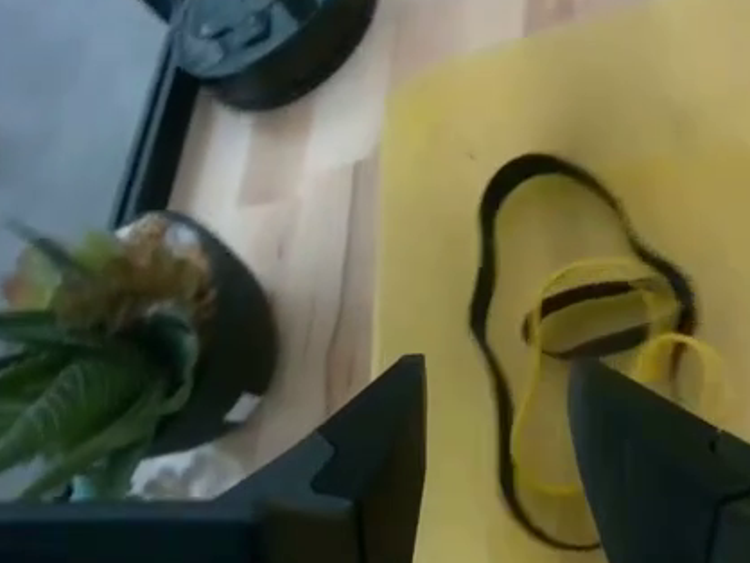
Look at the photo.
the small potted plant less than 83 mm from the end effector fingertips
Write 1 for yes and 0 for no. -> 0
